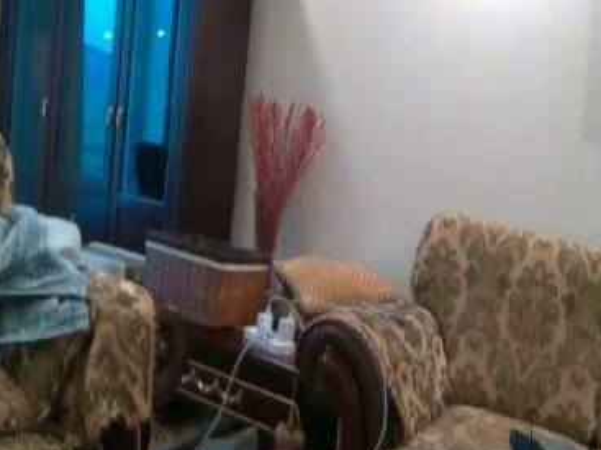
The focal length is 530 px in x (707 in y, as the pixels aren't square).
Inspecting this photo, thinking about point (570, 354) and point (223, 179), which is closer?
point (570, 354)

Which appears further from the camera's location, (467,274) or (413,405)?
(467,274)

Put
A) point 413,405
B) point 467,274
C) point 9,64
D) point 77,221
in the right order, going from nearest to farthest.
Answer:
point 413,405, point 467,274, point 77,221, point 9,64

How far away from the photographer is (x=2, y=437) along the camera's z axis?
1145mm

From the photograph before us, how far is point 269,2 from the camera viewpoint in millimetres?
2891

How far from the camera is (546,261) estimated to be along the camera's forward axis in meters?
1.872

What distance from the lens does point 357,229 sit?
258.0cm

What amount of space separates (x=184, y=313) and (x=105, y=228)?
1084 millimetres

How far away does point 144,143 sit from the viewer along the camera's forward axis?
9.171 feet

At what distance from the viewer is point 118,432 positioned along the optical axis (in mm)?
1257

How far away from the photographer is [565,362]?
1.761 metres

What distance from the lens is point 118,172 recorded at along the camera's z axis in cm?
287.6

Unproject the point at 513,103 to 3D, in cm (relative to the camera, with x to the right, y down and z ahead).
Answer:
(91.7, -39.0, 222.8)

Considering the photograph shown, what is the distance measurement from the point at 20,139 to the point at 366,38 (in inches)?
81.01

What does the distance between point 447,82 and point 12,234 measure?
1.779 metres

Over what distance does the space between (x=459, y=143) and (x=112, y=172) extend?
5.814 ft

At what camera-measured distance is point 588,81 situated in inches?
81.78

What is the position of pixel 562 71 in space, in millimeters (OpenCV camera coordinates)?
(1087, -480, 2131)

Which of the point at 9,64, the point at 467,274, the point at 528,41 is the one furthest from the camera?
the point at 9,64

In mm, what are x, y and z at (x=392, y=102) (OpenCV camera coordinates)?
(439, -432, 2513)

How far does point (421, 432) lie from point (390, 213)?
3.529 feet

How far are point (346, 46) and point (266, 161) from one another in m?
0.578

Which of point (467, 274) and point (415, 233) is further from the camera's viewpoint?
point (415, 233)
